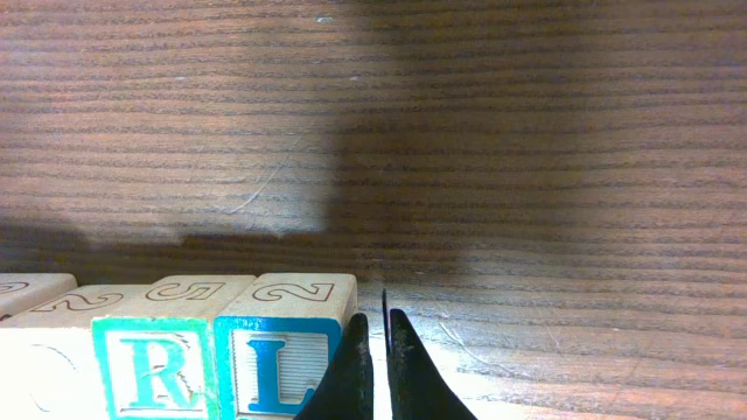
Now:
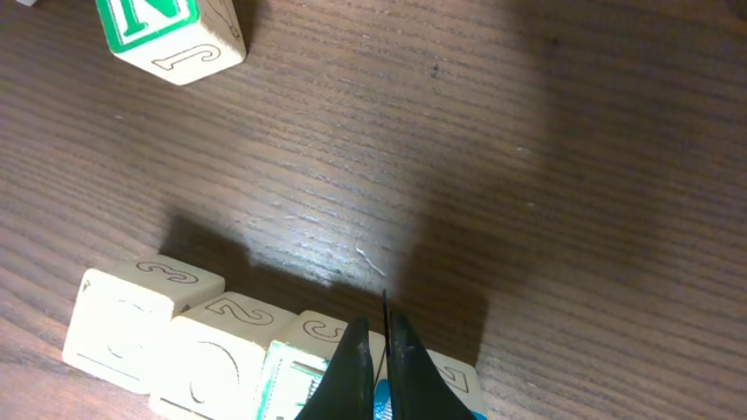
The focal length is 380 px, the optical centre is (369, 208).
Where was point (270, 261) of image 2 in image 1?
[111, 239]
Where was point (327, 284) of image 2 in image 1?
[179, 241]
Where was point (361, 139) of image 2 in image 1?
[150, 71]
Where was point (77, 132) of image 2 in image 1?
out of view
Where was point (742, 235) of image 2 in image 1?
[580, 35]
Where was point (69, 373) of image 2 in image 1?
out of view
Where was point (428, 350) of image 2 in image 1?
[302, 273]
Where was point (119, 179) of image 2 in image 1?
out of view
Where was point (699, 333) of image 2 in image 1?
[568, 158]
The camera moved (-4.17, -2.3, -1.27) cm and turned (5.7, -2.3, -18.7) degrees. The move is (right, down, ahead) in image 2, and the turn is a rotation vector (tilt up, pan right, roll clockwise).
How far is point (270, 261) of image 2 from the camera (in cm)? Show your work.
In image 1: (111, 239)
Lens distortion: small
Corrected for the turn = (111, 239) rotated by (-5.7, 2.3, 18.7) degrees = (130, 195)
Parallax in x = 130 − 270 = -140 px
Pixels from centre = 130 − 369 = -239 px
Depth = (focal length × move right − pixels from centre × move ahead) ÷ parallax = (380 × (-4.17) − (-239) × (-1.27)) ÷ (-140) = (-1584.6 − 303.53) ÷ (-140) = -1888.13 ÷ (-140) = 13.5 cm
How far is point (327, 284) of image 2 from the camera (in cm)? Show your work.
In image 1: (179, 241)
Lens distortion: small
Corrected for the turn = (179, 241) rotated by (-5.7, 2.3, 18.7) degrees = (190, 218)
Parallax in x = 190 − 327 = -137 px
Pixels from centre = 190 − 369 = -179 px
Depth = (focal length × move right − pixels from centre × move ahead) ÷ parallax = (380 × (-4.17) − (-179) × (-1.27)) ÷ (-137) = (-1584.6 − 227.33) ÷ (-137) = -1811.93 ÷ (-137) = 13.2 cm
